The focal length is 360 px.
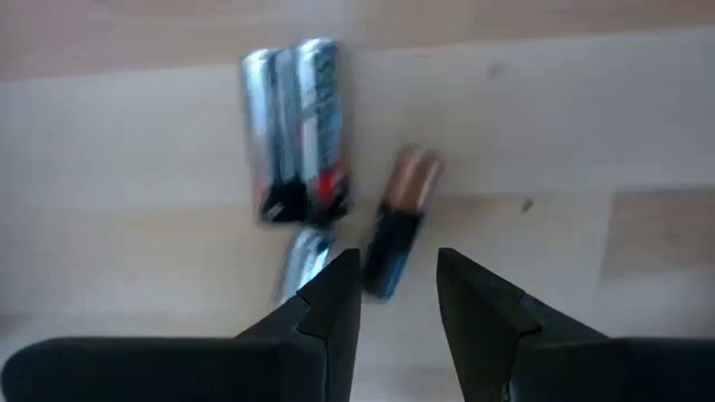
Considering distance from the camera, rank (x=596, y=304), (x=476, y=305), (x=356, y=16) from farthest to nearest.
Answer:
(x=596, y=304) → (x=356, y=16) → (x=476, y=305)

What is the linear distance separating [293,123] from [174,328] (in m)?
0.097

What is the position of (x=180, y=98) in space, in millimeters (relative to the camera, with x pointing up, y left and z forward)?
(33, 56, 111)

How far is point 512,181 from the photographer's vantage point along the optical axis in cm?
11.1

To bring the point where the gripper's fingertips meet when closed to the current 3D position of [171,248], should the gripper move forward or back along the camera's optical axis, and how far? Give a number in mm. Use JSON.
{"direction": "forward", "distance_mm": 21}

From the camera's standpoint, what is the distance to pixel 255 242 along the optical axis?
126 mm

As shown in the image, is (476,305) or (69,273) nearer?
(476,305)

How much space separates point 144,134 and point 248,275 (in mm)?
58

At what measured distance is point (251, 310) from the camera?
13.6cm

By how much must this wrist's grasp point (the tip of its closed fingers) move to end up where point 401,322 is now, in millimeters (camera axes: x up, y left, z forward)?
(-24, -4, 23)

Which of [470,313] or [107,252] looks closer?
[470,313]

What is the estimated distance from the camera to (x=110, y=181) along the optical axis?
0.123 m

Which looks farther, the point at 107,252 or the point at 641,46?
the point at 107,252

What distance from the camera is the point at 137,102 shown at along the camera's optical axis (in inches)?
4.45

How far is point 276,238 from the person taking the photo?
12.5 cm

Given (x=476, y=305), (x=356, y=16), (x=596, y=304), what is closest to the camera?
(x=476, y=305)

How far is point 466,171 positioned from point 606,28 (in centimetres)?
5.1

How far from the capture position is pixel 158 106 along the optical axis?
0.371ft

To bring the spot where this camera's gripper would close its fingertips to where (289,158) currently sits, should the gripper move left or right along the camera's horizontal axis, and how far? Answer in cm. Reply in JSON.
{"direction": "left", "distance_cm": 3.2}

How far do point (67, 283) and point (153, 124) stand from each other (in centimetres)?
7.8

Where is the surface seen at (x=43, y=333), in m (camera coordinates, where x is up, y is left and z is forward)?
(-0.053, 0.133, 0.150)

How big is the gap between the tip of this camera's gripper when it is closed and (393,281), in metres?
0.014

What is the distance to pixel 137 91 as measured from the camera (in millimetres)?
112

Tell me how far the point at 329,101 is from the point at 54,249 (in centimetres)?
12.0

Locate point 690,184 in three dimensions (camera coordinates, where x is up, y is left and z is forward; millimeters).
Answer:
(6, -97, 106)

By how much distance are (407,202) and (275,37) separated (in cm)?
6.2

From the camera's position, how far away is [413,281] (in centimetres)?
12.6
